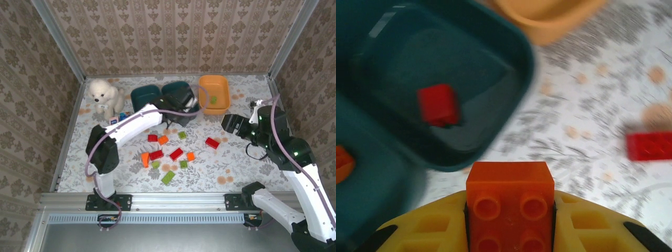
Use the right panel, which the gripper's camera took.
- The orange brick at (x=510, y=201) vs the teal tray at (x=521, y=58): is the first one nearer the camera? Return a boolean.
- True
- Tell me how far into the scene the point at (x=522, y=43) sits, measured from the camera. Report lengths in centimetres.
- 20.1 cm
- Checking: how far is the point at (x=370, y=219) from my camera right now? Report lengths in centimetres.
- 25.1 cm
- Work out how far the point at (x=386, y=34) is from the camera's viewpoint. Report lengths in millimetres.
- 279 mm
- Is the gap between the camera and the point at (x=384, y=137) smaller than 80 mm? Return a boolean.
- False
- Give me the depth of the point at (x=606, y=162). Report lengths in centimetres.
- 24.4 cm
